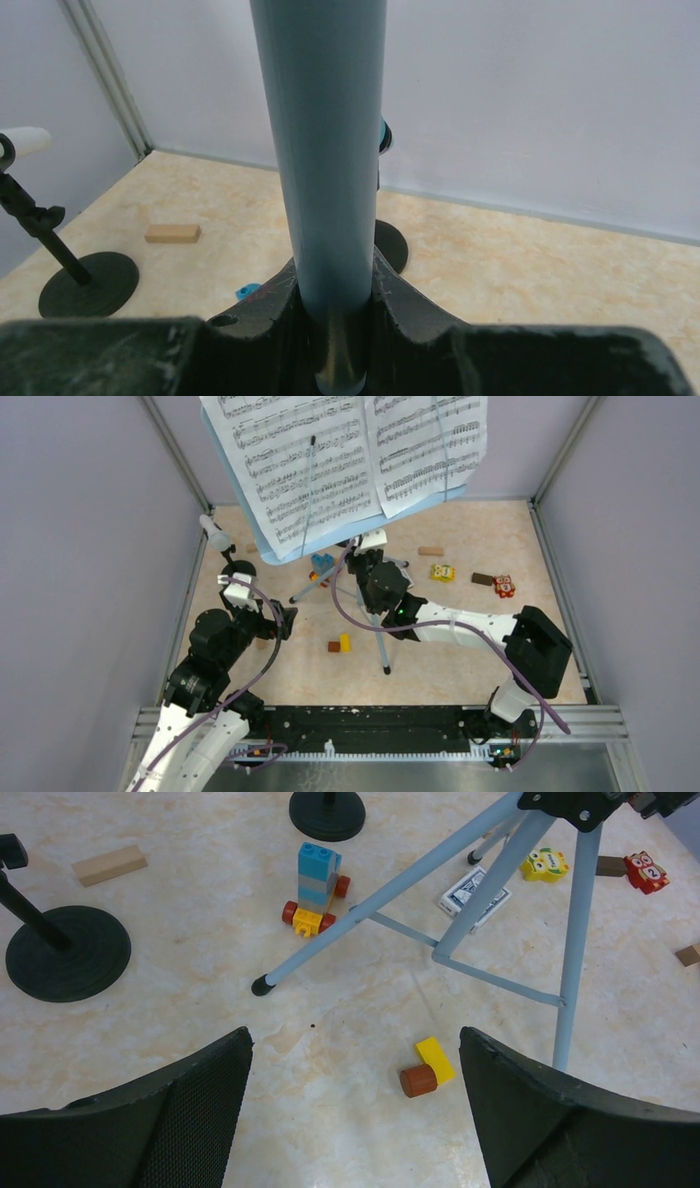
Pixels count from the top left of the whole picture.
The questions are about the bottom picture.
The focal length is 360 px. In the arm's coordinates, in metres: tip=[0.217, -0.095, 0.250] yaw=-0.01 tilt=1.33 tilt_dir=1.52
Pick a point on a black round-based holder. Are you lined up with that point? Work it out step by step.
Black round-based holder: pixel (68, 953)
Going straight down, the gripper lands at: (322, 1111)
Gap right in the picture ≈ -0.269 m
Gap up in the picture ≈ 0.145 m
Picture right, in the arm's axes = (cos(yaw), sin(yaw)) = (cos(-0.01), sin(-0.01)) = (1.000, -0.010)
Picture up, in the arm's axes = (-sin(yaw), cos(yaw)) = (0.010, 1.000)
Move = gap right × picture right + gap up × picture up = -0.269 × (1.000, -0.010) + 0.145 × (0.010, 1.000) = (-0.268, 0.148) m
Target = tip + move = (0.217, -0.095) + (-0.268, 0.148) = (-0.051, 0.053) m
Length of the move = √((-0.268)² + 0.148²) = 0.306 m
Lined up (within 0.02 m)? 0.306 ≥ 0.02, so no
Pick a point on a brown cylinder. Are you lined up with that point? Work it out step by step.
Brown cylinder: pixel (425, 1072)
Going straight down, the gripper lands at: (322, 1111)
Gap right in the picture ≈ 0.104 m
Gap up in the picture ≈ 0.038 m
Picture right, in the arm's axes = (cos(yaw), sin(yaw)) = (cos(-0.01), sin(-0.01)) = (1.000, -0.010)
Picture up, in the arm's axes = (-sin(yaw), cos(yaw)) = (0.010, 1.000)
Move = gap right × picture right + gap up × picture up = 0.104 × (1.000, -0.010) + 0.038 × (0.010, 1.000) = (0.104, 0.037) m
Target = tip + move = (0.217, -0.095) + (0.104, 0.037) = (0.321, -0.058) m
Length of the move = √(0.104² + 0.037²) = 0.110 m
Lined up (within 0.02 m)? 0.110 ≥ 0.02, so no
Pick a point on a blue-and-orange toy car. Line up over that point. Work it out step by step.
Blue-and-orange toy car: pixel (316, 887)
Going straight down, the gripper lands at: (322, 1111)
Gap right in the picture ≈ -0.020 m
Gap up in the picture ≈ 0.219 m
Picture right, in the arm's axes = (cos(yaw), sin(yaw)) = (cos(-0.01), sin(-0.01)) = (1.000, -0.010)
Picture up, in the arm's axes = (-sin(yaw), cos(yaw)) = (0.010, 1.000)
Move = gap right × picture right + gap up × picture up = -0.020 × (1.000, -0.010) + 0.219 × (0.010, 1.000) = (-0.018, 0.219) m
Target = tip + move = (0.217, -0.095) + (-0.018, 0.219) = (0.199, 0.124) m
Length of the move = √((-0.018)² + 0.219²) = 0.220 m
Lined up to begin with (within 0.02 m)? 0.220 ≥ 0.02, so no
